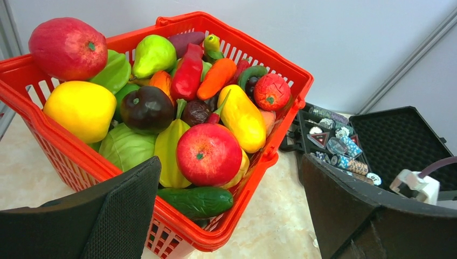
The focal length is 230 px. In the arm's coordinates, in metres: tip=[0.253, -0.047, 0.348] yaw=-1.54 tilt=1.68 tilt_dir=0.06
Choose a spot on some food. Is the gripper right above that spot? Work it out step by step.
Food: pixel (67, 44)
Going straight down, the gripper lands at: (199, 223)
Gap right in the image ≈ -0.175 m
Gap up in the image ≈ 0.152 m
Image right, in the arm's axes = (cos(yaw), sin(yaw)) = (cos(-1.54), sin(-1.54)) = (0.031, -1.000)
Image up, in the arm's axes = (-sin(yaw), cos(yaw)) = (1.000, 0.031)
Move = gap right × image right + gap up × image up = -0.175 × (0.031, -1.000) + 0.152 × (1.000, 0.031) = (0.147, 0.180) m
New position = tip + move = (0.253, -0.047) + (0.147, 0.180) = (0.400, 0.133) m
Distance to move = √(0.147² + 0.180²) = 0.232 m
Lined up (within 0.02 m)? 0.232 ≥ 0.02, so no
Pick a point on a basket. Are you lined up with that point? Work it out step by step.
Basket: pixel (168, 238)
Going straight down, the gripper lands at: (199, 223)
Gap right in the image ≈ -0.018 m
Gap up in the image ≈ 0.020 m, ignoring height (the point only appears below the landing spot because of the viewpoint)
Image right, in the arm's axes = (cos(yaw), sin(yaw)) = (cos(-1.54), sin(-1.54)) = (0.031, -1.000)
Image up, in the arm's axes = (-sin(yaw), cos(yaw)) = (1.000, 0.031)
Move = gap right × image right + gap up × image up = -0.018 × (0.031, -1.000) + 0.020 × (1.000, 0.031) = (0.019, 0.019) m
New position = tip + move = (0.253, -0.047) + (0.019, 0.019) = (0.272, -0.028) m
Distance to move = √(0.019² + 0.019²) = 0.027 m
Lined up (within 0.02 m)? 0.027 ≥ 0.02, so no
